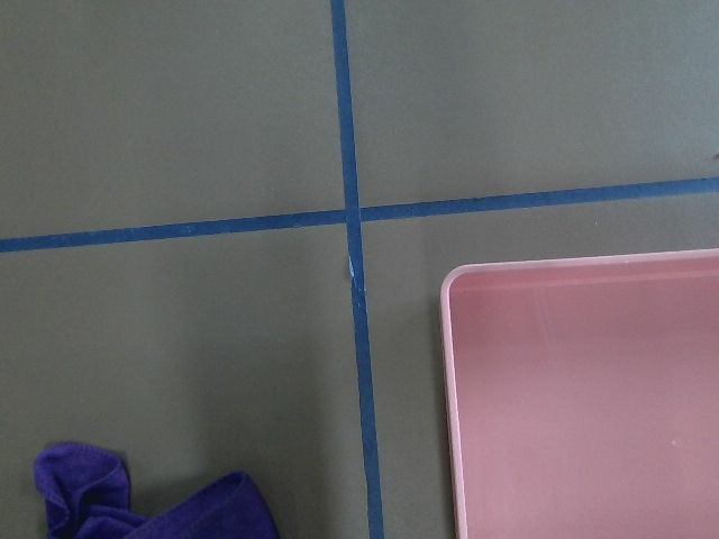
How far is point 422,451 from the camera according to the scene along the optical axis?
0.36m

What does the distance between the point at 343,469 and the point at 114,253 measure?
0.23 m

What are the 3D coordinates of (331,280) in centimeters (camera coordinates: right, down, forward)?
(-2.1, 0.9, 37.4)

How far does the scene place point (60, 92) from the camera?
15.41 inches

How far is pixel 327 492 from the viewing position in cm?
36.5

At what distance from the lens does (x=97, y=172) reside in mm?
387

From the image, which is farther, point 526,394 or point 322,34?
point 322,34

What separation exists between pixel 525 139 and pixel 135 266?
0.977 ft

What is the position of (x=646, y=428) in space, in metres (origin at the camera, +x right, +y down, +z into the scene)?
(0.195, 0.110, 0.354)

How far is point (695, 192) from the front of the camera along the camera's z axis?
0.36 meters

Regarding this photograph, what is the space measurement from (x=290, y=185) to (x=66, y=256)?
17.4 cm

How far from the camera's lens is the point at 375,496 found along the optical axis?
1.191 feet

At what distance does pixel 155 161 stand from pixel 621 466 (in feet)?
1.30

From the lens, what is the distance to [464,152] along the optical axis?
37.5 centimetres

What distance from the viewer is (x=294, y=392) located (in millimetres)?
370

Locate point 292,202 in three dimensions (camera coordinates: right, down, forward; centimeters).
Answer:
(-5.0, -4.8, 37.9)

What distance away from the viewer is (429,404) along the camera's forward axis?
1.194 feet

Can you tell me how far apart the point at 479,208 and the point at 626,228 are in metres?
0.10

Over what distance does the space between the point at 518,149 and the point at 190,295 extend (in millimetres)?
259
